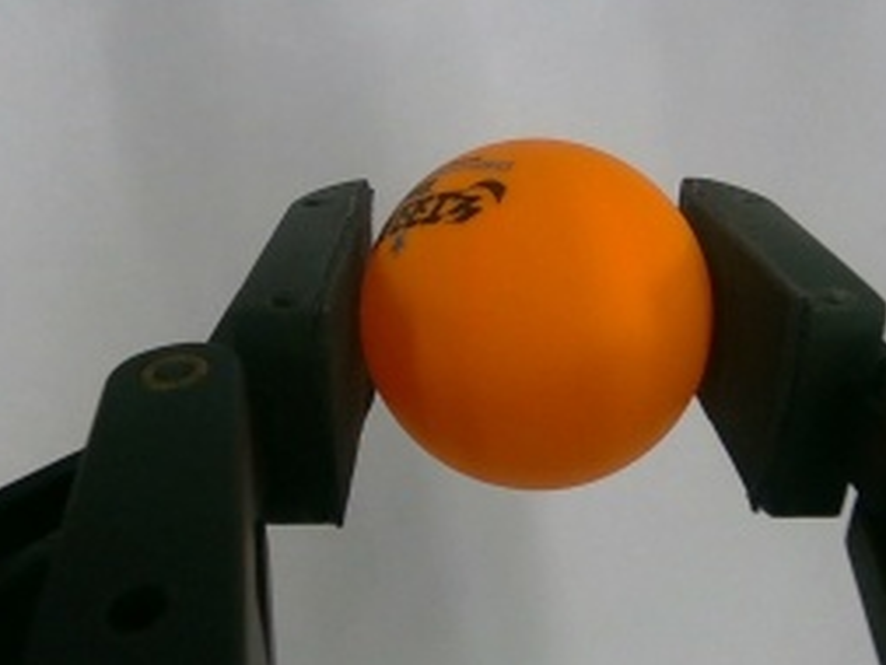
Prompt: The orange ball at (537,281) — how wide is it in reality?
Response: 41 millimeters

